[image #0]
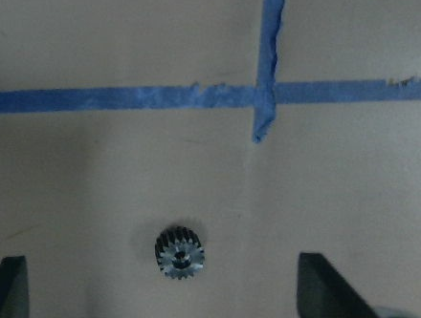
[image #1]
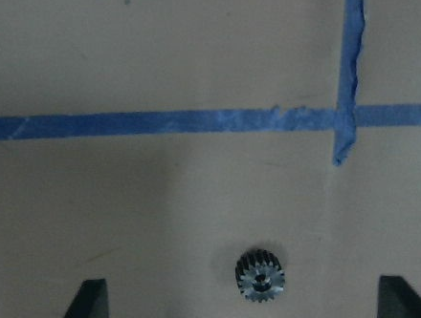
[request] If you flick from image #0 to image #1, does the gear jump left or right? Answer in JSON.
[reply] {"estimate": "right"}
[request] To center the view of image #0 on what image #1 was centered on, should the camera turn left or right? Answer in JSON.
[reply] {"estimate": "left"}
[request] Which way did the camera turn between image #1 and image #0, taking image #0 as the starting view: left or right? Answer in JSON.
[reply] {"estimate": "left"}
